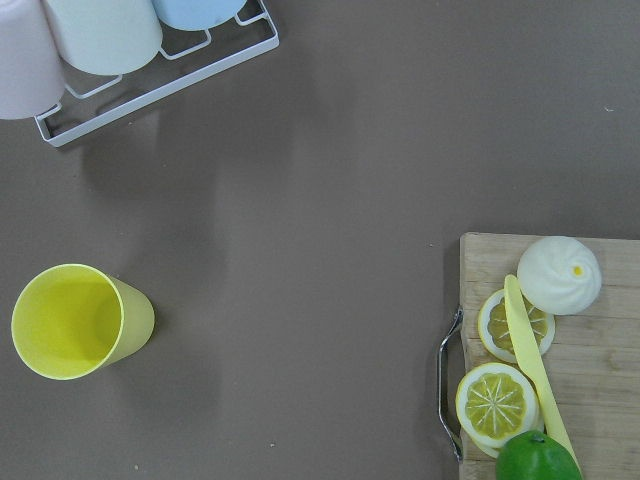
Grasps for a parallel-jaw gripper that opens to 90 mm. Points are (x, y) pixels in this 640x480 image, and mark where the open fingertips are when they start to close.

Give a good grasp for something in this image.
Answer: [[82, 386], [95, 259]]

